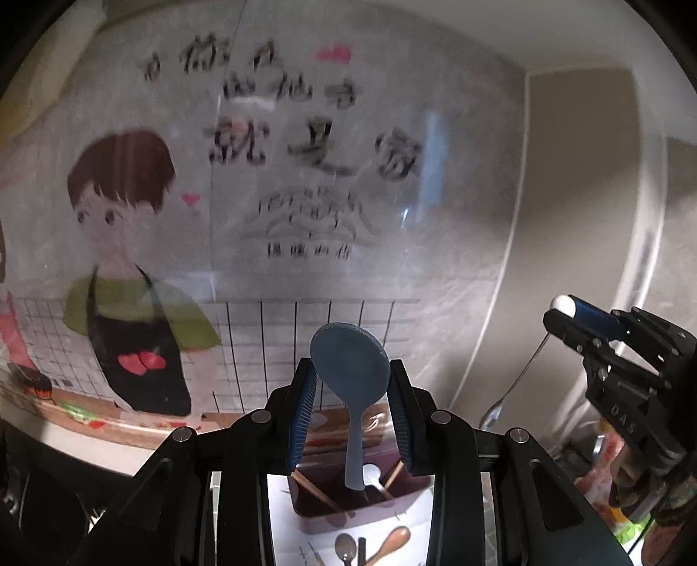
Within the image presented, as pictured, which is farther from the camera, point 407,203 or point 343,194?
point 407,203

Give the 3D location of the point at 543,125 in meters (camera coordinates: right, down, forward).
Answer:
(0.275, -0.240, 0.247)

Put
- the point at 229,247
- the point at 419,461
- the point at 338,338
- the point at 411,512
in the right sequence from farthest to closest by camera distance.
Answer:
the point at 411,512 → the point at 229,247 → the point at 338,338 → the point at 419,461

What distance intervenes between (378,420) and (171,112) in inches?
20.97

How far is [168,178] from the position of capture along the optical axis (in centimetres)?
20.9

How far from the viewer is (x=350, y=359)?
114mm

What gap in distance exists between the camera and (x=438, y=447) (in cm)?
6.7

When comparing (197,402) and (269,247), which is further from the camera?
(197,402)

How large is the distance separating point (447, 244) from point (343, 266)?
0.14 m

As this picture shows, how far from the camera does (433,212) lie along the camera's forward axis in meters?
0.30

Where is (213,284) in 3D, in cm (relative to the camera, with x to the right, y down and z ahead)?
(-15.0, -1.1, 27.0)

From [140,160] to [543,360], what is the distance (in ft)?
1.78

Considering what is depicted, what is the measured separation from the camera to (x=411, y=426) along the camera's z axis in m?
0.07

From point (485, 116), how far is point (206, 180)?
342 mm

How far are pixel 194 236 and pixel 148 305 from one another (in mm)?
109

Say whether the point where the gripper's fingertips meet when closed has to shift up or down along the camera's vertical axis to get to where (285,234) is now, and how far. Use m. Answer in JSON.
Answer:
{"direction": "up", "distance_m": 0.097}

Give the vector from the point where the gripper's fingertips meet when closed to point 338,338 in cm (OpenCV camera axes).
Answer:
(-0.4, -1.6, -1.8)

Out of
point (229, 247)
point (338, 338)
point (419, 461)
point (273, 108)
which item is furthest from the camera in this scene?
point (229, 247)

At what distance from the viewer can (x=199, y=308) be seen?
27.6 centimetres

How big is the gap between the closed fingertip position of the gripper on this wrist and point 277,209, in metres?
0.19

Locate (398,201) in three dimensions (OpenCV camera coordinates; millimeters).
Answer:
(55, -104, 284)

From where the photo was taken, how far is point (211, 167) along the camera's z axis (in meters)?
0.22

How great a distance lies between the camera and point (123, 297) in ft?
0.79

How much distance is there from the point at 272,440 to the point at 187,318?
268 mm

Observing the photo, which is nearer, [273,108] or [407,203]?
[273,108]

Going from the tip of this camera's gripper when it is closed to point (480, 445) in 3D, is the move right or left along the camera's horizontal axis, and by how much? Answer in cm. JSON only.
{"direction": "right", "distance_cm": 4.0}

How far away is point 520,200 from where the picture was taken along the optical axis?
32.0 cm
